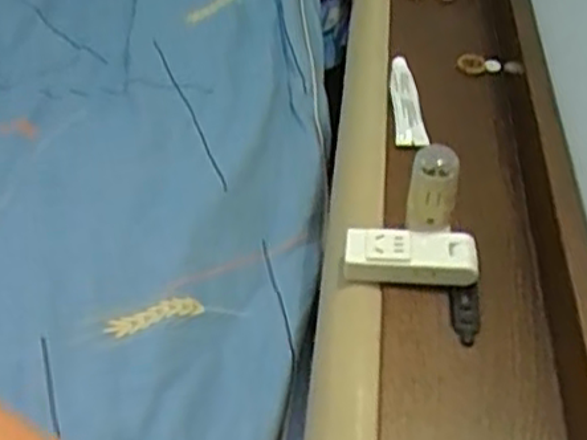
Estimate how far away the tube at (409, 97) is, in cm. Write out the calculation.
Opposite edges: (399, 55), (413, 148)
Real size ≈ 8.7 cm
Size in pixels = √((413 - 399)² + (148 - 55)²) = 94 px
Focal length ≈ 830 px
Depth = focal length · real size / size in pixels = 830 · 8.7 / 94 = 76.8 cm
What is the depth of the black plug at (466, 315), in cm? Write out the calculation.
Opposite edges: (463, 287), (467, 346)
Real size ≈ 4.1 cm
Size in pixels = √((467 - 463)² + (346 - 287)²) = 59 px
Depth = focal length · real size / size in pixels = 830 · 4.1 / 59 = 57.7 cm
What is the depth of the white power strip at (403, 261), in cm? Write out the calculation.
Opposite edges: (344, 254), (478, 260)
Real size ≈ 9.8 cm
Size in pixels = √((478 - 344)² + (260 - 254)²) = 134 px
Depth = focal length · real size / size in pixels = 830 · 9.8 / 134 = 60.7 cm
